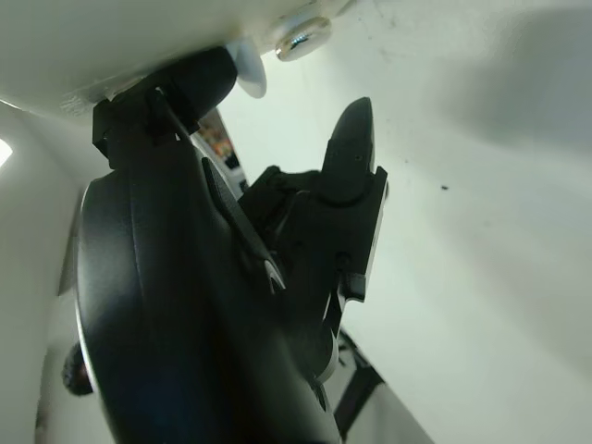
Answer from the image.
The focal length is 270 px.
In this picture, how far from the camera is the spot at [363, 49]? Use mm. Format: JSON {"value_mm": 180}
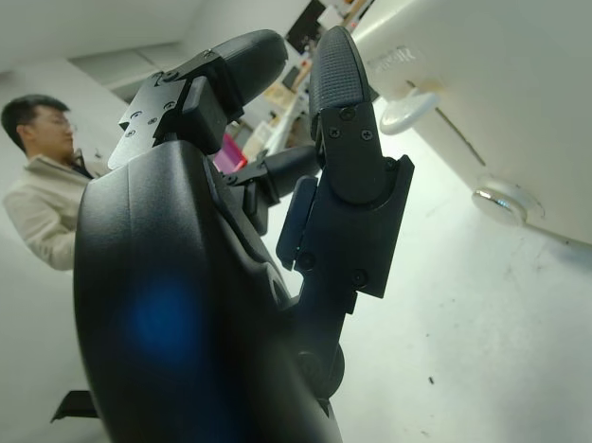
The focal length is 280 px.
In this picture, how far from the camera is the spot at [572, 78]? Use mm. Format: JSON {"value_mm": 105}
